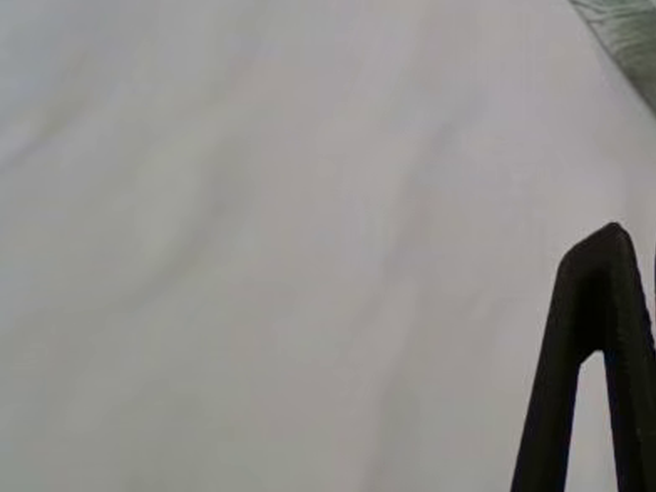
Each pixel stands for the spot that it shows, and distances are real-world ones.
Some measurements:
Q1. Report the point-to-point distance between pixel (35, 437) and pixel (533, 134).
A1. ~0.170 m

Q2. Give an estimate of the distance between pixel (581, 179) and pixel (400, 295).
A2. ~0.066 m

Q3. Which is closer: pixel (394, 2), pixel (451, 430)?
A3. pixel (451, 430)

